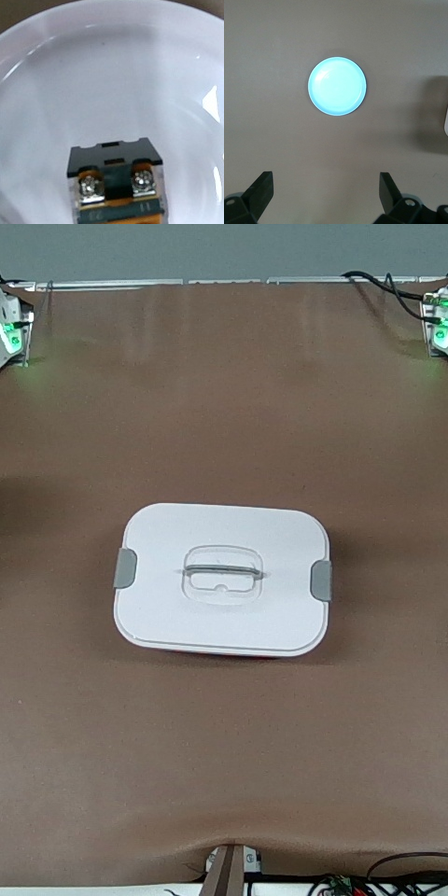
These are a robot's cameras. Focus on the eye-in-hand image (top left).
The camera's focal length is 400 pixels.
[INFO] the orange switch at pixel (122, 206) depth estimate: 11.9 cm
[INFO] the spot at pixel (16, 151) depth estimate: 19.4 cm
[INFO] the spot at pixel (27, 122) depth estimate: 19.0 cm
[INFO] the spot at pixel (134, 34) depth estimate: 17.3 cm
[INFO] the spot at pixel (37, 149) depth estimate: 19.3 cm
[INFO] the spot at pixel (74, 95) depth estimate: 18.6 cm
